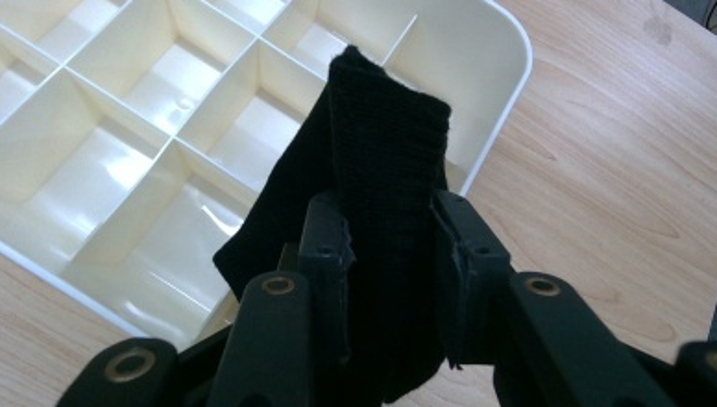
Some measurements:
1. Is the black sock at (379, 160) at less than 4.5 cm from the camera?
no
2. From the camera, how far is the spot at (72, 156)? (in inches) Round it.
approx. 8 in
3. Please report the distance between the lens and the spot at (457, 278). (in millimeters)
approx. 75 mm
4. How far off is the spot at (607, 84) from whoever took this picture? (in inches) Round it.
approx. 11 in
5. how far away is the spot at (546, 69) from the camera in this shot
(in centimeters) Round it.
approx. 28 cm
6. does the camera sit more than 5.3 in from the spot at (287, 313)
no
